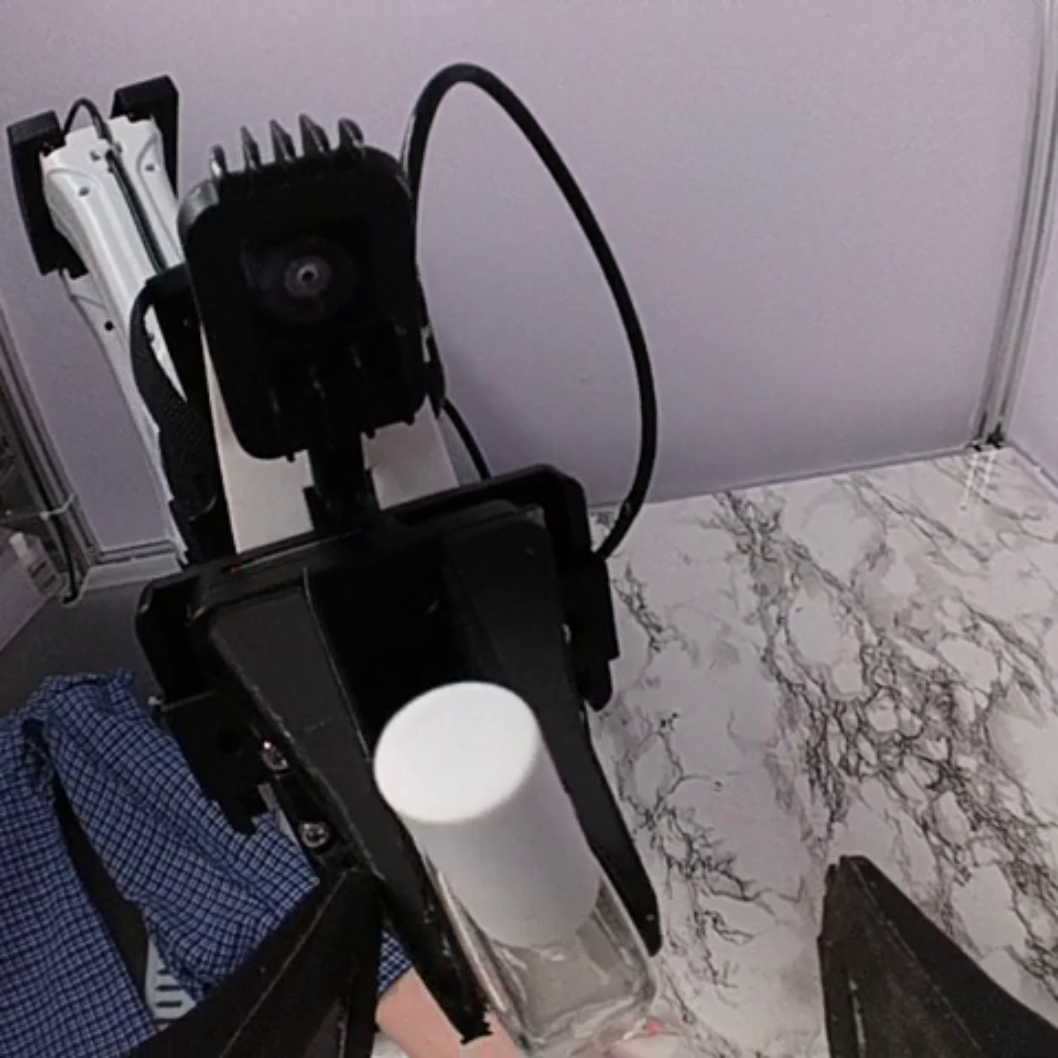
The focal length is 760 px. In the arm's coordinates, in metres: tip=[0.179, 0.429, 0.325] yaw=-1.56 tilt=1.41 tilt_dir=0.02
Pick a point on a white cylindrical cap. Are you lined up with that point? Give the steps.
White cylindrical cap: at (466, 772)
Spot straight below the gripper: (600, 906)
Gap right in the picture: about -0.010 m
Gap up in the picture: about -0.008 m, after correcting for the viewing angle (in raw pixels, the point is above the landing spot)
Picture right, in the arm's axes = (cos(yaw), sin(yaw)) = (cos(-1.56), sin(-1.56)) = (0.011, -1.000)
Picture up, in the arm's axes = (-sin(yaw), cos(yaw)) = (1.000, 0.011)
Move = gap right * picture right + gap up * picture up = -0.010 * (0.011, -1.000) + (-0.008) * (1.000, 0.011) = (-0.008, 0.010) m
Goal = tip + move = (0.179, 0.429) + (-0.008, 0.010) = (0.171, 0.439) m
Length of the move = sqrt((-0.008)^2 + 0.010^2) = 0.013 m
Lined up (within 0.02 m)? 0.013 < 0.02, so yes
